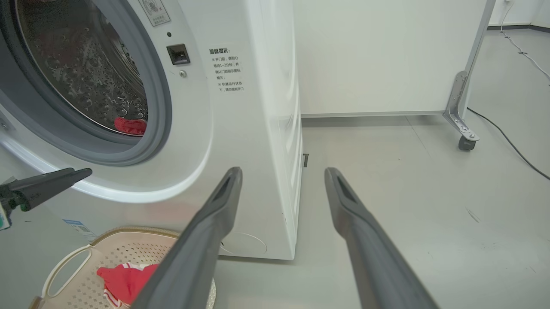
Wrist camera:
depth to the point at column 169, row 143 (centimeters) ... 31
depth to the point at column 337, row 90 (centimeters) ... 78
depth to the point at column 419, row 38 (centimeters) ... 64
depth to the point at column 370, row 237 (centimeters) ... 7
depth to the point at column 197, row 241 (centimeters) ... 7
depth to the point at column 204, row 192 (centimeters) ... 35
